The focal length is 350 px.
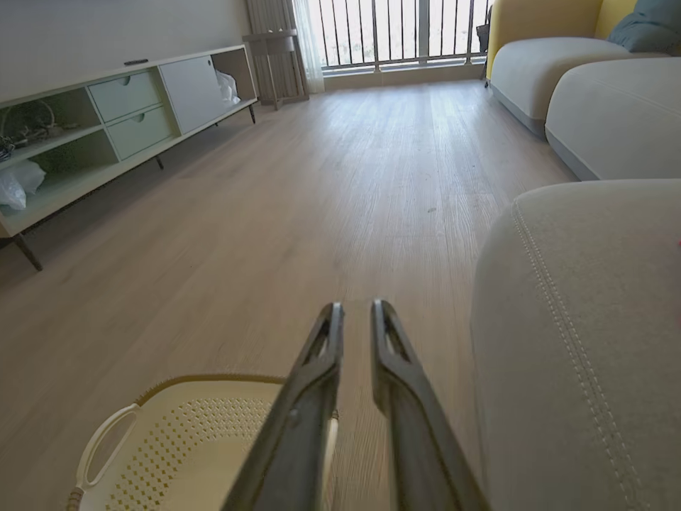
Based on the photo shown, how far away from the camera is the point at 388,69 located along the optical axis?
3.229 metres

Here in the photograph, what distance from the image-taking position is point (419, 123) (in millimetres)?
2026

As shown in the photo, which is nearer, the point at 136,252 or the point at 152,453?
the point at 152,453

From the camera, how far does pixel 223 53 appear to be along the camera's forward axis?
2259 millimetres

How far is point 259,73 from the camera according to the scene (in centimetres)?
294.8

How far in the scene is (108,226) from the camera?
140.6 cm

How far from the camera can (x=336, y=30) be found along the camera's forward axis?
3133 millimetres

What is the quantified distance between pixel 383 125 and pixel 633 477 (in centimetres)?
212.1

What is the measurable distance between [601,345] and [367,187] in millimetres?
1179

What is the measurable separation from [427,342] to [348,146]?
54.04 inches

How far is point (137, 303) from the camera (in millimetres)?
949

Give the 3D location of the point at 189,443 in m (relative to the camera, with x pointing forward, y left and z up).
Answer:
(0.514, 0.219, -0.274)

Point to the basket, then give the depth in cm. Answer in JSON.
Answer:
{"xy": [184, 441], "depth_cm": 50.9}

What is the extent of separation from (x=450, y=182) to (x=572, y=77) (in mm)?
549

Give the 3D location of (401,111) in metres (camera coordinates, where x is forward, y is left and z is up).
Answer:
(2.345, -0.410, 0.975)

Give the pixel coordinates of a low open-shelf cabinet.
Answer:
(78,141)

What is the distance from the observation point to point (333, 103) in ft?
9.205

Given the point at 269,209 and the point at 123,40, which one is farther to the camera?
the point at 123,40

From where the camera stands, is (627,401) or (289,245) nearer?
(627,401)
